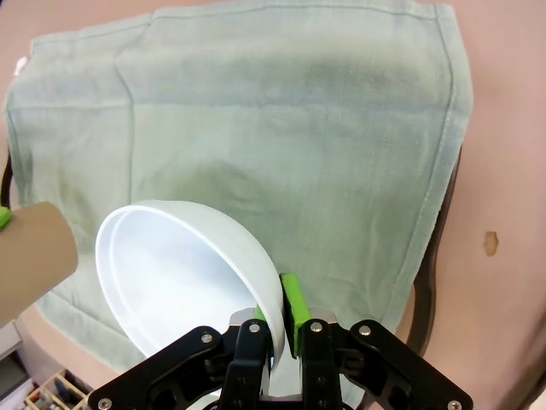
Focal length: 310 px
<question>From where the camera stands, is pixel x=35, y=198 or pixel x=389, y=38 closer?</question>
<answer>pixel x=389, y=38</answer>
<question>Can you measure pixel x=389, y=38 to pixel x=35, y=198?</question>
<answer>~36.0 centimeters</answer>
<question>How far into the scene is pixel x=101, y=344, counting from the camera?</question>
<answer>~27.4 centimeters</answer>
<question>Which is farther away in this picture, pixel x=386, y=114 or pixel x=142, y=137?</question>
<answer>pixel x=142, y=137</answer>
